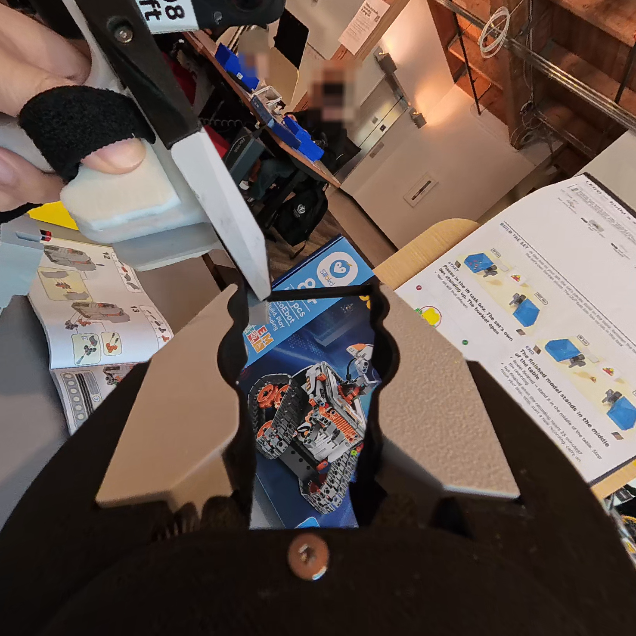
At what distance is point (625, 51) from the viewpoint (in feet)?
11.74

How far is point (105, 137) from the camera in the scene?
11.6 cm

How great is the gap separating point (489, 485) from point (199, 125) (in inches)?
5.38

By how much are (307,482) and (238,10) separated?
14.13 inches

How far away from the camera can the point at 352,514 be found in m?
0.32

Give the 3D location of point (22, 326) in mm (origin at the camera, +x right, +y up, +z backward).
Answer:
(-266, -7, -310)

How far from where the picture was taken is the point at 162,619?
0.04m

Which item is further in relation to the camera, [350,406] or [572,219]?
[572,219]

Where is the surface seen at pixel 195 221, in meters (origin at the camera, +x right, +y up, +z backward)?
(-0.048, 0.038, -0.136)

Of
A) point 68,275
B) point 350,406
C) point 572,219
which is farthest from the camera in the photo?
point 572,219

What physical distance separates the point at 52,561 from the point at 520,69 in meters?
6.14

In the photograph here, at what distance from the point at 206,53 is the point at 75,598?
3193 mm

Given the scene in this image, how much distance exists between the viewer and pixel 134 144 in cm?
12.4

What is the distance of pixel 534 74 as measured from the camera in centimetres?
470.9

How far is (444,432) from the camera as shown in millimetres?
74

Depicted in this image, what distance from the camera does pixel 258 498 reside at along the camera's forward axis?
0.36 metres

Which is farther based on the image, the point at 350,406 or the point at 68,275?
the point at 68,275

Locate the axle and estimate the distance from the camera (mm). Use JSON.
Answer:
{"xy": [321, 292], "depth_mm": 144}
